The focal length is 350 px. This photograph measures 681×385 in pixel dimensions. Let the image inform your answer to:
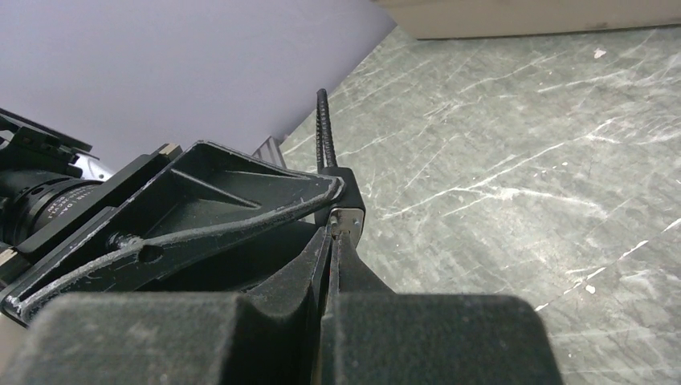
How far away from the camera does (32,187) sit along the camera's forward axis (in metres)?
0.18

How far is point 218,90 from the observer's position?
24.92 inches

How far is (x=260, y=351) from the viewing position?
0.04 meters

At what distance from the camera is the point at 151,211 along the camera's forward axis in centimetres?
15.4

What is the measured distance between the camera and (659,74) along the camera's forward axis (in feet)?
1.11

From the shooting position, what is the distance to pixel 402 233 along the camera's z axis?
453 millimetres

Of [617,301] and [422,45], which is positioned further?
[422,45]

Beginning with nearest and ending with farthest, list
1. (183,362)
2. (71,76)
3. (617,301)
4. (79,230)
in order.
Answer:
(183,362)
(79,230)
(617,301)
(71,76)

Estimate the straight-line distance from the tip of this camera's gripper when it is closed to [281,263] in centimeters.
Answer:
3.9

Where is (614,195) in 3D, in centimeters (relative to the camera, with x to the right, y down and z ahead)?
(25.2, 0.4, 32.4)

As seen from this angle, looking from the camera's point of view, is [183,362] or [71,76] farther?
[71,76]

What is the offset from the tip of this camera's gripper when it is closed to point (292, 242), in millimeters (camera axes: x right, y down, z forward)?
(-22, 8, 27)

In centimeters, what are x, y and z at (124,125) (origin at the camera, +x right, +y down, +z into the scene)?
(-39.5, -11.6, 61.5)

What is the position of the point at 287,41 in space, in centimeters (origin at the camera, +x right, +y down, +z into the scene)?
(-10.4, -26.5, 61.4)

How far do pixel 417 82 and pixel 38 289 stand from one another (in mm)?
516

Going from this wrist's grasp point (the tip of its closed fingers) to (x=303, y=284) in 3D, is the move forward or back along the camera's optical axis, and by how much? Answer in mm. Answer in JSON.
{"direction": "back", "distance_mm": 65}

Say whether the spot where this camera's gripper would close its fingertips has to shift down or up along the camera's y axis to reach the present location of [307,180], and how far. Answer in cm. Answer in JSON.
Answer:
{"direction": "up", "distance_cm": 2.3}

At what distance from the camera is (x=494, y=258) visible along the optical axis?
0.37 m

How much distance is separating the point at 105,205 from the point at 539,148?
1.308 feet

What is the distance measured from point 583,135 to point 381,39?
43.0 centimetres

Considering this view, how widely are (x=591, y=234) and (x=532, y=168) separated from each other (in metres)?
0.09

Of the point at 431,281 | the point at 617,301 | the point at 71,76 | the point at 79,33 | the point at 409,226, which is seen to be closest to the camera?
the point at 617,301

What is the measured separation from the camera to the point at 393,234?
0.46m

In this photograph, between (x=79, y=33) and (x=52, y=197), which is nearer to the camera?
(x=52, y=197)

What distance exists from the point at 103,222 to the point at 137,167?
1.42 inches

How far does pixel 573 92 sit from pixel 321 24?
16.52 inches

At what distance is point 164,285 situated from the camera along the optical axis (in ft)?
0.52
